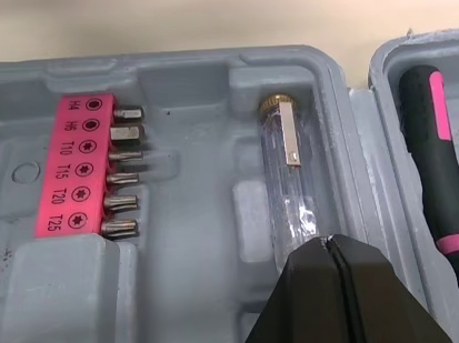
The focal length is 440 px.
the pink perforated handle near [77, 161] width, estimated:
1.7 centimetres
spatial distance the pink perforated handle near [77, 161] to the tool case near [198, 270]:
4.5 centimetres
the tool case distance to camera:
11.5 centimetres
